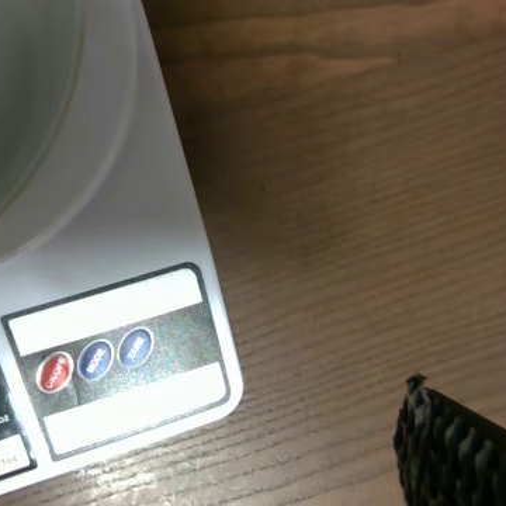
[request] lateral/vertical alignment correction for the white scale at (156, 197)
A rough figure will do. Use a full sentence.
[reply] In the wrist camera view, aligning the jaws with the white scale at (156, 197) takes a move of 1 cm to the left and 2 cm up.
[request] Along the gripper's forward direction, how far do the fingertips have left to the white scale at (156, 197)? A rough figure will do. Use a full sentence.
[reply] To be level with the white scale at (156, 197), the gripper must still advance 8 cm.
